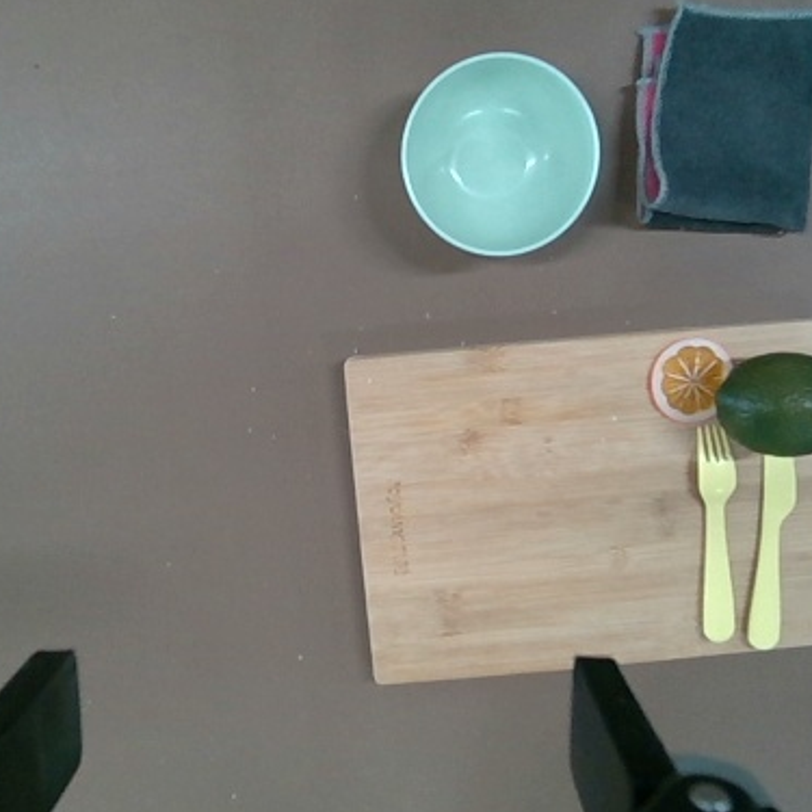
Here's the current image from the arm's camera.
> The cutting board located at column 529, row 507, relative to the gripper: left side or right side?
right
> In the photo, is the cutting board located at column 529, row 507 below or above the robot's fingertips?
above
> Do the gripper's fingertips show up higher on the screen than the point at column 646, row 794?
yes
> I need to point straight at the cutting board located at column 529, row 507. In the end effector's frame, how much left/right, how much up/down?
right: 11.3 centimeters; down: 8.3 centimeters
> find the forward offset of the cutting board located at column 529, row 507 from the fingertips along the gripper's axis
about 41.1 centimeters
